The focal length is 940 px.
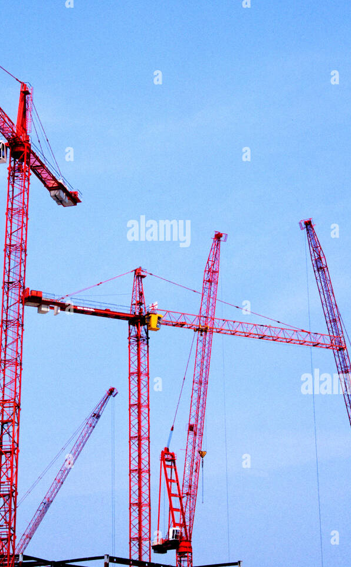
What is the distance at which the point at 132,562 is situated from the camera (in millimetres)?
62330

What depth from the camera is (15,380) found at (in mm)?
79575

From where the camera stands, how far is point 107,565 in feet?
191

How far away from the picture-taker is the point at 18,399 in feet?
261

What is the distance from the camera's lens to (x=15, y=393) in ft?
261
